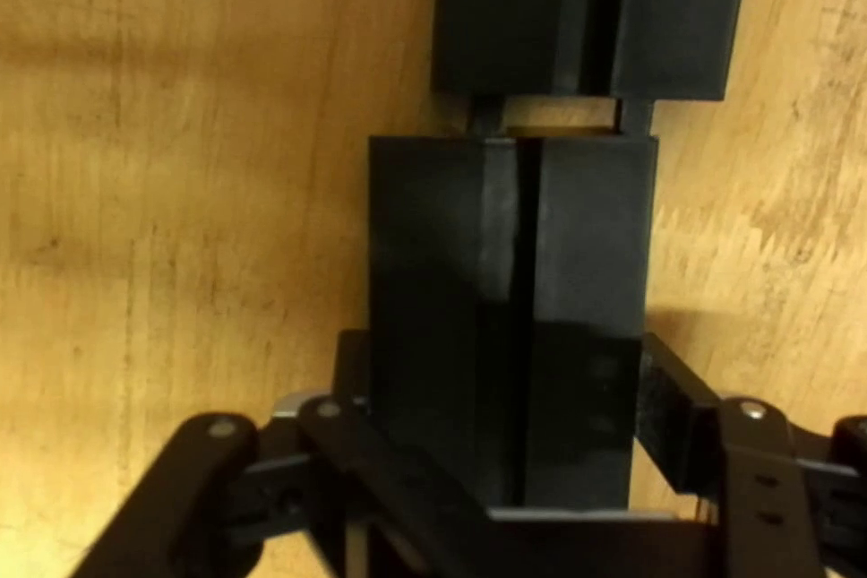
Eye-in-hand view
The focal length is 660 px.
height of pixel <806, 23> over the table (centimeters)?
0.0
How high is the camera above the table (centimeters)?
16.2
